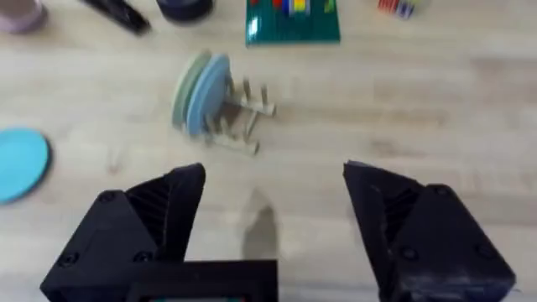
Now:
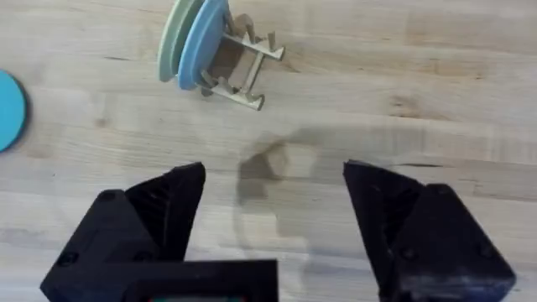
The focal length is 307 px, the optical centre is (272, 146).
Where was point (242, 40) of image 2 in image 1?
[240, 100]
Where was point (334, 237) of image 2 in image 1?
[332, 272]
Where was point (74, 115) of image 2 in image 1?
[90, 165]
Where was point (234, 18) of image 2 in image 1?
[234, 86]
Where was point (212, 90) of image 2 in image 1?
[215, 139]
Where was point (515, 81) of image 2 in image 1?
[471, 125]
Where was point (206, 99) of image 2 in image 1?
[209, 150]
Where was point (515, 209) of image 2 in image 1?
[503, 236]
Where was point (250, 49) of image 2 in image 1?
[247, 109]
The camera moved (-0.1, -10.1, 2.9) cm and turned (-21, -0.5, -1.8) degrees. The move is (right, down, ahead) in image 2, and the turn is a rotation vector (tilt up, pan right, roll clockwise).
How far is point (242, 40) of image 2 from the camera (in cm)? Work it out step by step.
In image 1: (240, 100)
Lens distortion: small
With the camera's turn undone = (240, 100) rotated by (21, 0.5, 1.8) degrees = (242, -29)
Parallax in y = -29 - 40 = -69 px
Pixels from centre = -29 - 146 = -175 px
Depth = (focal length * move down - pixels from centre * move ahead) / parallax = (307 * (-10.1) - (-175) * 2.9) / (-69) = (-3100.7 - (-507.5)) / (-69) = -2593.2 / (-69) = 37.6 cm
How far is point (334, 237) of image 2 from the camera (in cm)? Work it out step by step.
In image 1: (332, 272)
Lens distortion: small
With the camera's turn undone = (332, 272) rotated by (21, 0.5, 1.8) degrees = (328, 155)
Parallax in y = 155 - 237 = -82 px
Pixels from centre = 155 - 146 = 9 px
Depth = (focal length * move down - pixels from centre * move ahead) / parallax = (307 * (-10.1) - 9 * 2.9) / (-82) = (-3100.7 - 26.1) / (-82) = -3126.8 / (-82) = 38.1 cm
